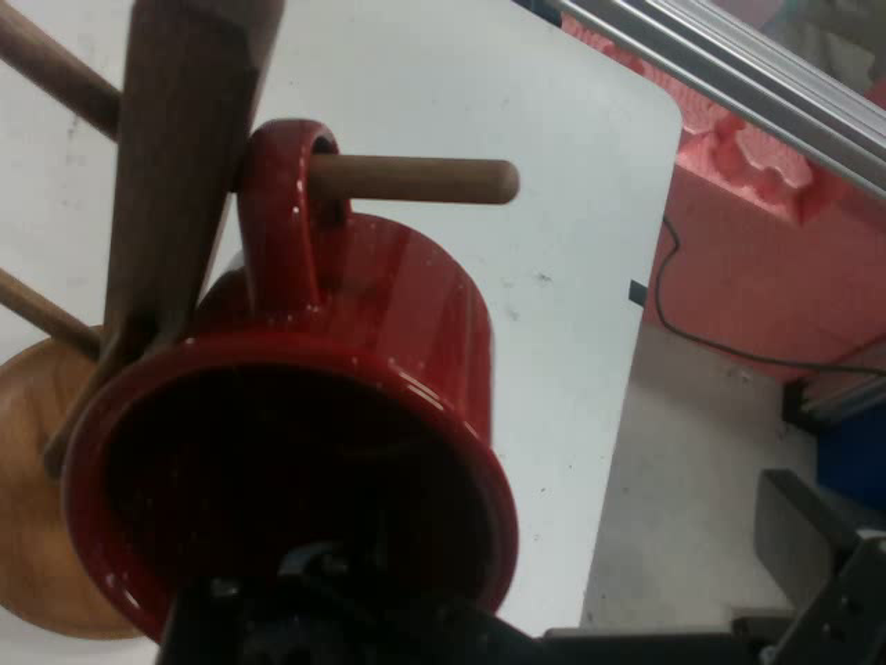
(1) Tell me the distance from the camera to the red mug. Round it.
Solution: ~0.16 meters
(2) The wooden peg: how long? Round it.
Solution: ~0.04 meters
